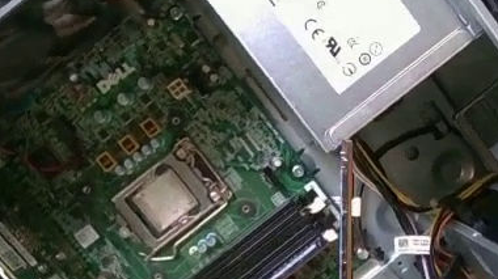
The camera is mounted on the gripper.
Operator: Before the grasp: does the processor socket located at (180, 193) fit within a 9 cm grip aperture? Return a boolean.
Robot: true
